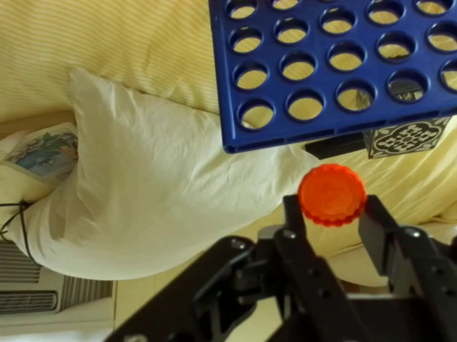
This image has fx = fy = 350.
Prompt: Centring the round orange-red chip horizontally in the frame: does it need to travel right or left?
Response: Left

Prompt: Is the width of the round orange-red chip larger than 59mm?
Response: No

